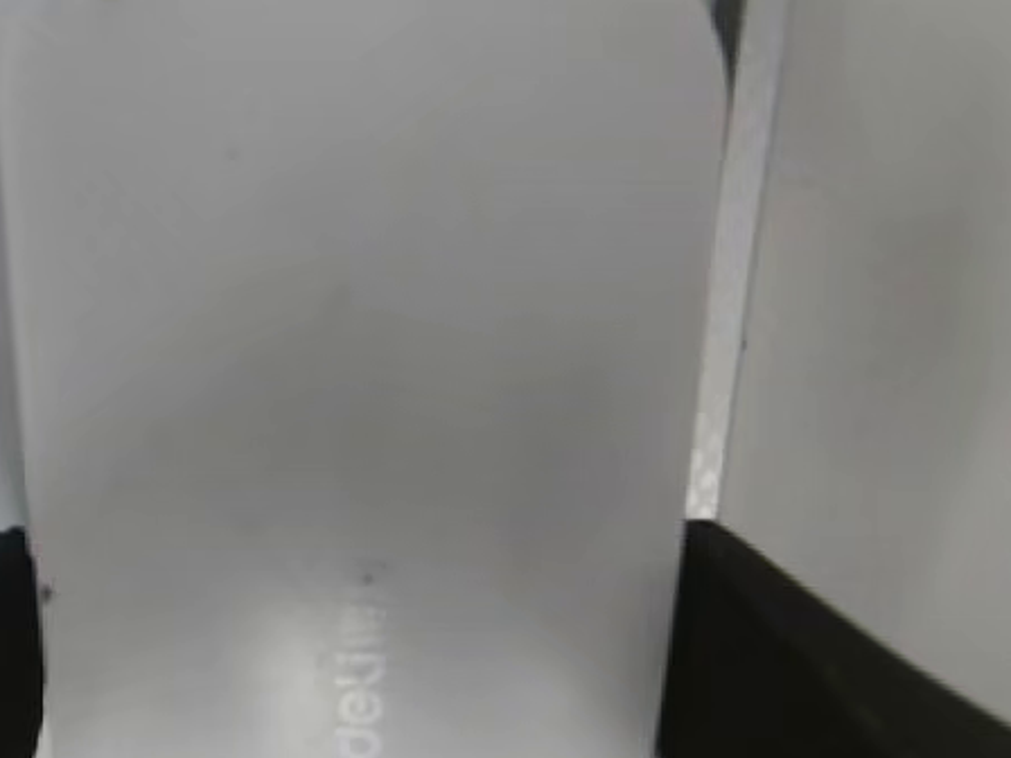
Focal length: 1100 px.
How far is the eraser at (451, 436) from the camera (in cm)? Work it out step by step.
True size ≈ 6.3 cm
Opposite edges: (25, 436), (689, 436)
Size in the image = 689 − 25 = 664 px
Depth = focal length × true size ÷ size in the image = 1100 × 6.3 ÷ 664 = 10.4 cm
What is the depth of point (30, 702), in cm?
11.5
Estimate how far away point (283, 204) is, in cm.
9.7
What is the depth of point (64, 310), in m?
0.10
